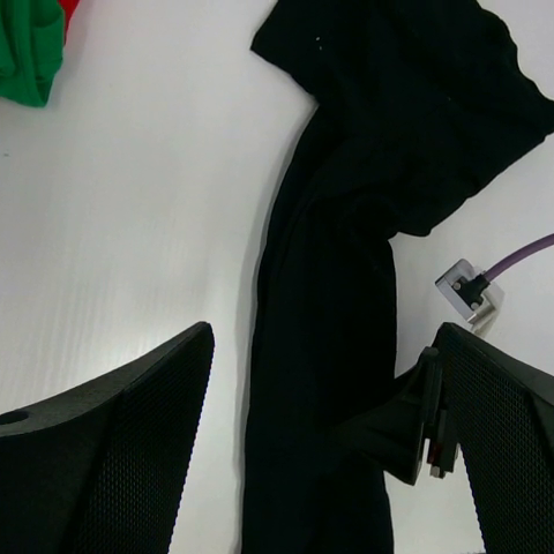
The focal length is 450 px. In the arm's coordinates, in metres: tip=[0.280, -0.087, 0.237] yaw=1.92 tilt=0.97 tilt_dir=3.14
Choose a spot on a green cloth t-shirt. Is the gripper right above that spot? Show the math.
Green cloth t-shirt: pixel (14, 37)
Spot straight below the gripper: (193, 306)
Error right in the image: about -0.111 m
Error up in the image: about 0.160 m
Image right, in the arm's axes = (cos(yaw), sin(yaw)) = (cos(1.92), sin(1.92)) = (-0.342, 0.940)
Image up, in the arm's axes = (-sin(yaw), cos(yaw)) = (-0.940, -0.342)
Move = error right * image right + error up * image up = -0.111 * (-0.342, 0.940) + 0.160 * (-0.940, -0.342) = (-0.112, -0.159) m
Goal = tip + move = (0.280, -0.087) + (-0.112, -0.159) = (0.168, -0.246) m
Distance to move = sqrt((-0.112)^2 + (-0.159)^2) = 0.194 m
Lined up (within 0.02 m)? 0.194 >= 0.02, so no
